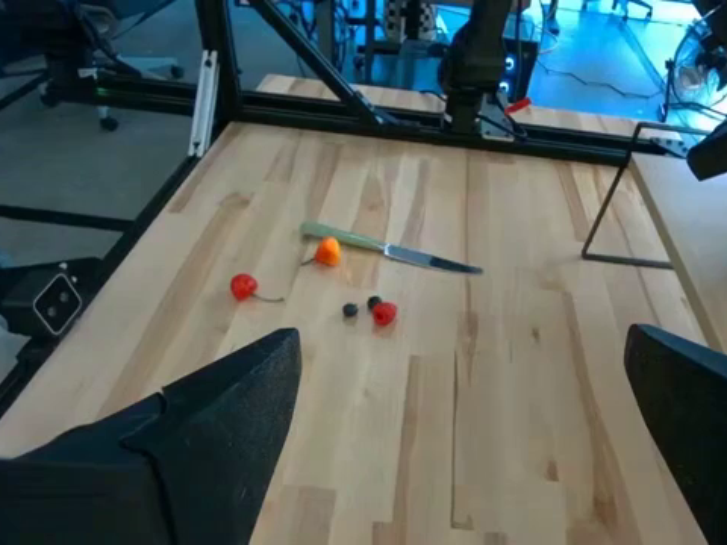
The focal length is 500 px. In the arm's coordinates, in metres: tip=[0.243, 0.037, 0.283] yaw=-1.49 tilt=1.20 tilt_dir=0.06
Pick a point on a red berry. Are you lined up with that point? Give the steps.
Red berry: at (386, 311)
Going straight down, the gripper lands: below the image
Offset right in the image ≈ -0.039 m
Offset up in the image ≈ 0.271 m
Image right, in the arm's axes = (cos(yaw), sin(yaw)) = (cos(-1.49), sin(-1.49)) = (0.081, -0.997)
Image up, in the arm's axes = (-sin(yaw), cos(yaw)) = (0.997, 0.081)
Move = offset right · image right + offset up · image up = -0.039 · (0.081, -0.997) + 0.271 · (0.997, 0.081) = (0.267, 0.061) m
New position = tip + move = (0.243, 0.037) + (0.267, 0.061) = (0.510, 0.098) m
Distance to move = √(0.267² + 0.061²) = 0.274 m
Lined up (within 0.02 m)? 0.274 ≥ 0.02, so no
